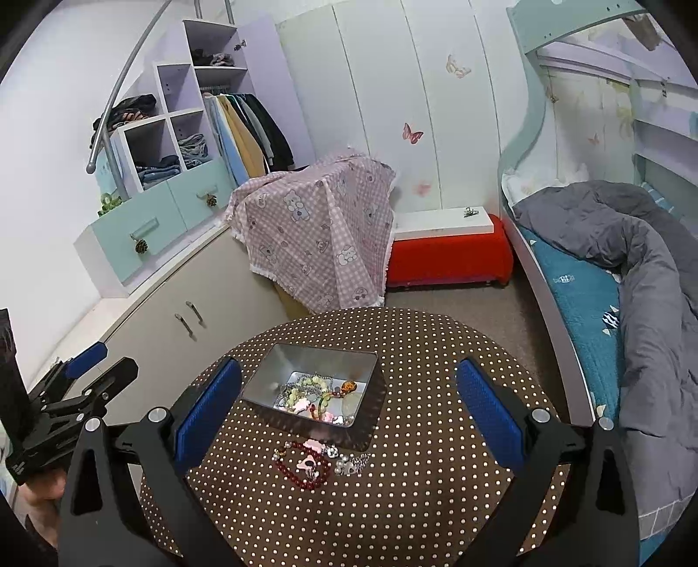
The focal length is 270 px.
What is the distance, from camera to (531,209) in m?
1.043

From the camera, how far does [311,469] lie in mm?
239

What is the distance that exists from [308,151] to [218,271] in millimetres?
932

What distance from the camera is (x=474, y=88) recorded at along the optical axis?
1.071 meters

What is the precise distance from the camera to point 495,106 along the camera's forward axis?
109.4cm

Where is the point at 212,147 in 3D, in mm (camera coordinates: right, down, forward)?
(-662, -669, 1073)

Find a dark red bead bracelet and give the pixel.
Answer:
(306,471)

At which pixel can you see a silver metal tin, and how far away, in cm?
(266, 377), 31.7 cm

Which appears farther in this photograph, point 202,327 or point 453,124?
point 453,124

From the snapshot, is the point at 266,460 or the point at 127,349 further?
the point at 127,349

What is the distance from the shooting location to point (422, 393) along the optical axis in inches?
11.70

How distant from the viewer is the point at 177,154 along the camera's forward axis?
0.869 metres

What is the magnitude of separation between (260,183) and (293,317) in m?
0.708

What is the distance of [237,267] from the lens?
1.103 m

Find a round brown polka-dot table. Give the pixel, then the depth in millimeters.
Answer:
[428,436], 248 millimeters

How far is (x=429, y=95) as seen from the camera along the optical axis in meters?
1.181

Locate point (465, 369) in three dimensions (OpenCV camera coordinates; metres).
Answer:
(0.049, 0.036, 0.103)

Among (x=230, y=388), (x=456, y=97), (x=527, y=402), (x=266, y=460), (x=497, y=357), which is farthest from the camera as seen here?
(x=456, y=97)

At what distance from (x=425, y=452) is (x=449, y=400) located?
7.1cm

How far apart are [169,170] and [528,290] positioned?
189.1cm
